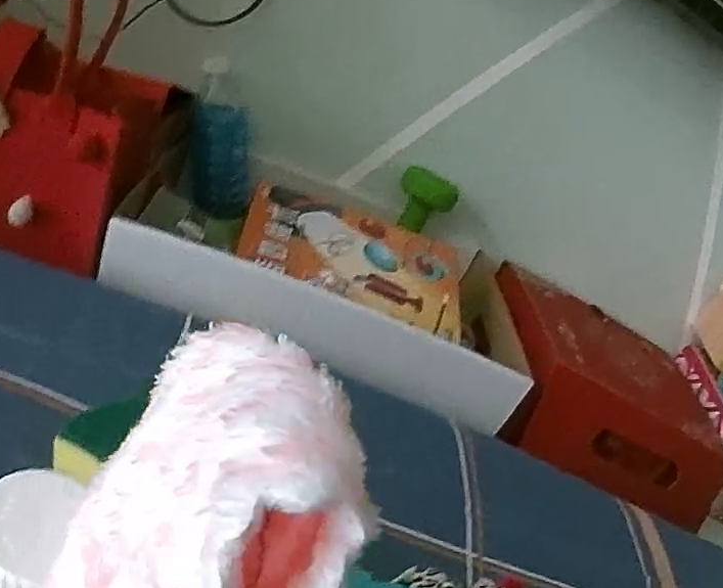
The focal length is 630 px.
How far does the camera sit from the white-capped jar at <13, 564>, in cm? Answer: I'd estimate 15.8 cm.
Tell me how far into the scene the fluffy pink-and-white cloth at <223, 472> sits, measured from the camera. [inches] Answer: It's 3.8 in away.
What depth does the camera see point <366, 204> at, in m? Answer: 0.823 m or so.
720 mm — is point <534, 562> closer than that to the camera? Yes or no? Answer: Yes.
